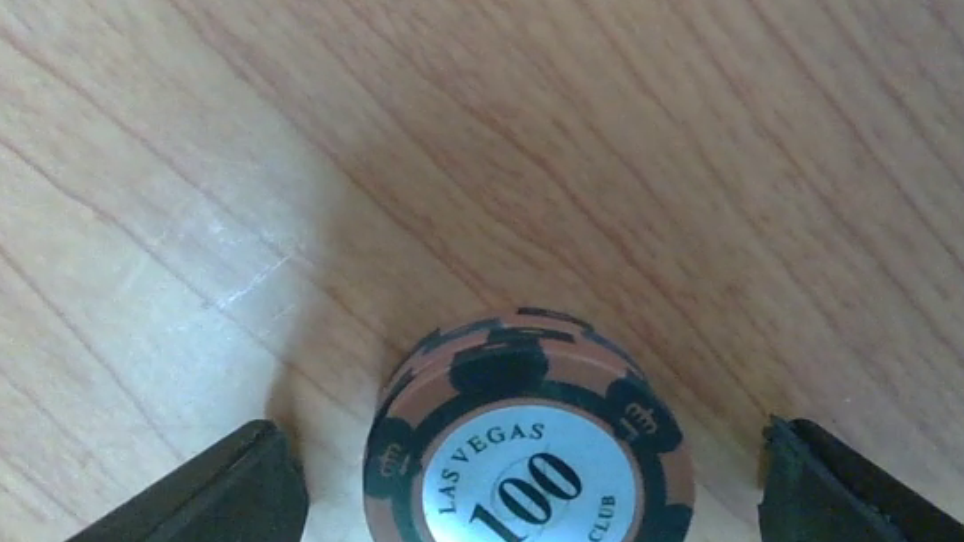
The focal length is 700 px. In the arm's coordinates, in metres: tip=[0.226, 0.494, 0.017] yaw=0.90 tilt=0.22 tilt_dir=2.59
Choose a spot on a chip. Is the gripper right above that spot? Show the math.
Chip: at (531, 493)
Where the gripper would land: (527, 455)
Gap right in the image ~ 0.000 m
Gap up in the image ~ 0.003 m
Image right, in the arm's axes = (cos(yaw), sin(yaw)) = (cos(0.90), sin(0.90)) = (0.622, 0.783)
Image up, in the arm's axes = (-sin(yaw), cos(yaw)) = (-0.783, 0.622)
Move = gap right * image right + gap up * image up = 0.000 * (0.622, 0.783) + 0.003 * (-0.783, 0.622) = (-0.002, 0.002) m
Target = tip + move = (0.226, 0.494) + (-0.002, 0.002) = (0.224, 0.496) m
Distance to move = sqrt((-0.002)**2 + 0.002**2) = 0.003 m
Lined up (within 0.02 m)? 0.003 < 0.02, so yes
